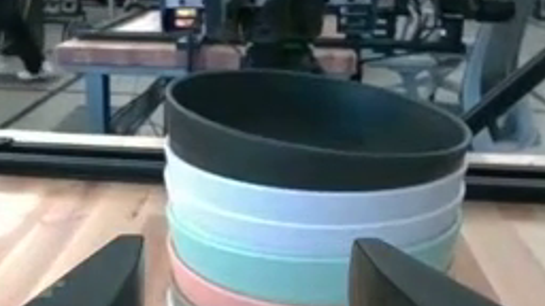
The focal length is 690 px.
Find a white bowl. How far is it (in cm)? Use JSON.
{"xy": [307, 209], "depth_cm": 28.8}
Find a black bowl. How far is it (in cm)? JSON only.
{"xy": [350, 128], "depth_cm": 40.0}
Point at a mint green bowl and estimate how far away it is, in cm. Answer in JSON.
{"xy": [284, 281], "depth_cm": 30.0}
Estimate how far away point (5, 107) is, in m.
4.528
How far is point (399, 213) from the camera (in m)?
0.291
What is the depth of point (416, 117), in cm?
37.7
